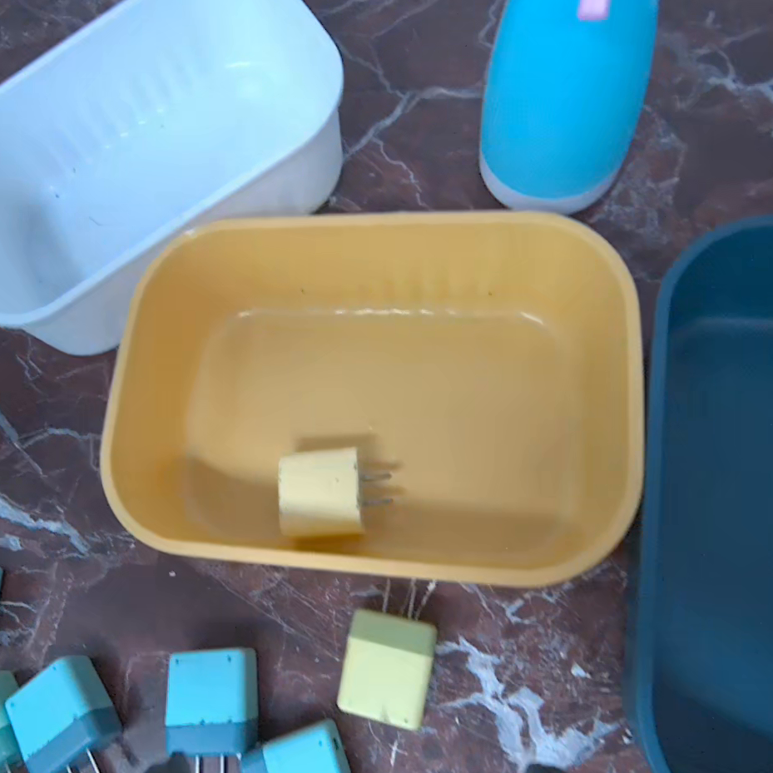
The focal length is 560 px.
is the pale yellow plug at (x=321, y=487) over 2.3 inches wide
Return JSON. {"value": false}
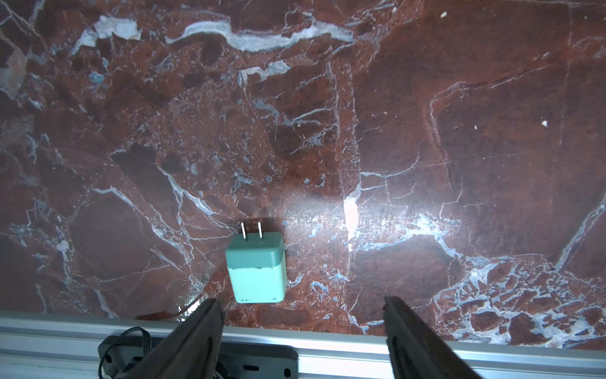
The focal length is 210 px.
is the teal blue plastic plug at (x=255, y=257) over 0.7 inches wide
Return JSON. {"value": true}
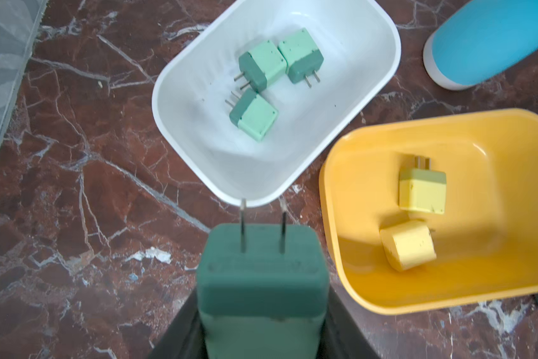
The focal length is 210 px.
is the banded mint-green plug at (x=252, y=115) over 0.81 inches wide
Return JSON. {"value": true}
